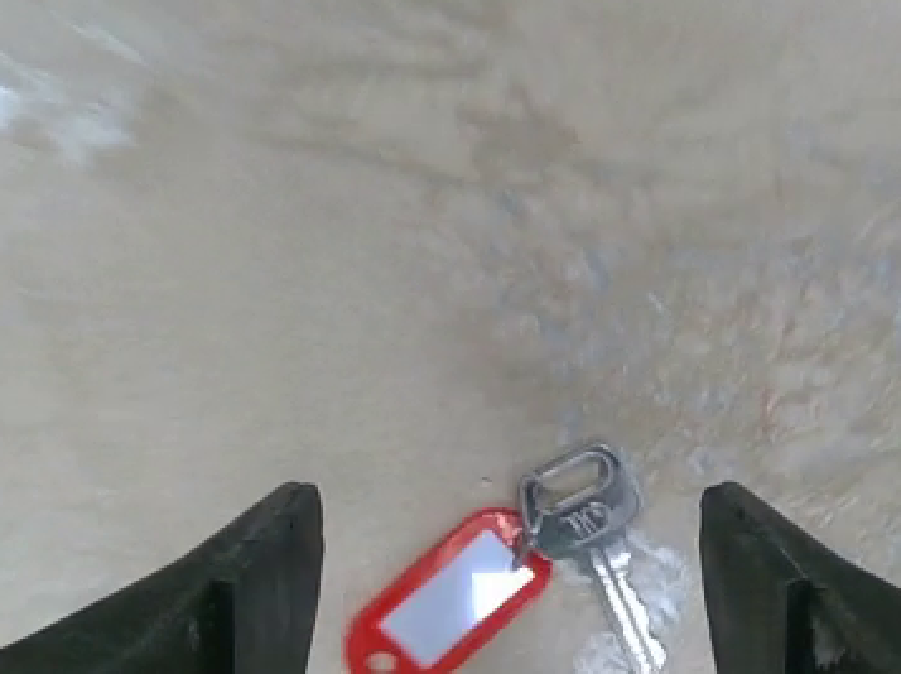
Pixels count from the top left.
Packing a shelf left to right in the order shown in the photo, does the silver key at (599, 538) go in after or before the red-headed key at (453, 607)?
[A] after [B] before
A
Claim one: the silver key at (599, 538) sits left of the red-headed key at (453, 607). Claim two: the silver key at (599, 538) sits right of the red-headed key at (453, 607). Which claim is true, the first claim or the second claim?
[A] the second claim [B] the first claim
A
